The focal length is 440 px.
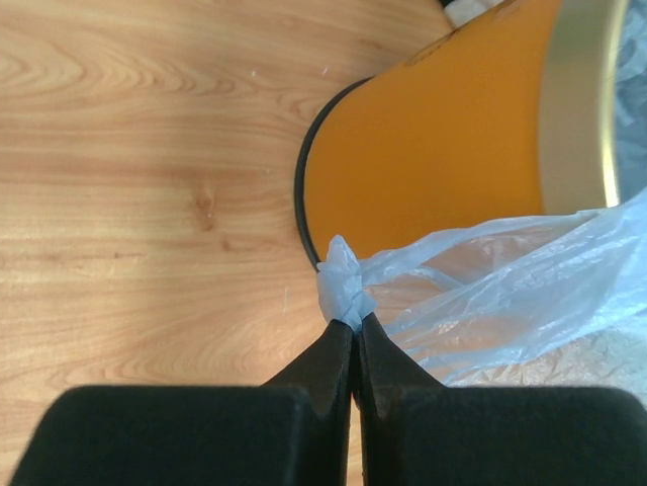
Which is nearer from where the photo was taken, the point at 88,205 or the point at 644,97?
the point at 644,97

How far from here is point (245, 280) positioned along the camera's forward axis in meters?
0.355

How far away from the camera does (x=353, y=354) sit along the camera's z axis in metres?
0.099

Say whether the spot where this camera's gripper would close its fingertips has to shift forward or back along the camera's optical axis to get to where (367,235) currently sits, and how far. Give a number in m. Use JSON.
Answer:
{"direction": "forward", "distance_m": 0.133}

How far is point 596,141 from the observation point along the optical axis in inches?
5.47

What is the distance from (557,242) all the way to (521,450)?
130mm

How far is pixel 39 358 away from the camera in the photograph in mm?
299

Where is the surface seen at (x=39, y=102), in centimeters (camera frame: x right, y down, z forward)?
(-18.4, -9.1, 29.8)

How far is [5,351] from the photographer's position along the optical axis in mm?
292

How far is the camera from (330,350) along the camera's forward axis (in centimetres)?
9.5

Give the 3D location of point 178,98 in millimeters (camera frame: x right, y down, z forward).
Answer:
(-107, -107, 333)

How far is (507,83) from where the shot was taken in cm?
17.2

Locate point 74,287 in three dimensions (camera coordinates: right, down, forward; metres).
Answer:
(-0.168, 0.030, 0.307)

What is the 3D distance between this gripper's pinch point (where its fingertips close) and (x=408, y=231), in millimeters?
101

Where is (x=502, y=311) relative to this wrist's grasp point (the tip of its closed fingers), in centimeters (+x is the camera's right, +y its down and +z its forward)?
(5.2, 0.4, -0.1)

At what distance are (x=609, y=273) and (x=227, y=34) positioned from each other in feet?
1.044

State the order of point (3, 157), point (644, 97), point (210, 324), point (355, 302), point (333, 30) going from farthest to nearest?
point (333, 30) > point (210, 324) > point (3, 157) > point (644, 97) > point (355, 302)

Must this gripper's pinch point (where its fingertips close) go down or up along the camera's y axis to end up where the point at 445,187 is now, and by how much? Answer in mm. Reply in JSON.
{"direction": "up", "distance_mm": 47}

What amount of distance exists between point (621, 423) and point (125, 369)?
0.341 m

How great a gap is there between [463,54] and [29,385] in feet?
1.087

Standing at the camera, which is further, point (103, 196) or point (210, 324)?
point (210, 324)

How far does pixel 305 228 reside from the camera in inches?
14.56

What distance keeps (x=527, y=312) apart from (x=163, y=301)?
0.264 m

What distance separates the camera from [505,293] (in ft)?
0.485

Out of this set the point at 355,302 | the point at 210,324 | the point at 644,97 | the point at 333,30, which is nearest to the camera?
the point at 355,302

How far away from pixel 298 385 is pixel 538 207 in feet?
0.418

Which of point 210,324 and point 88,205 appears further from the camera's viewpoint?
point 210,324
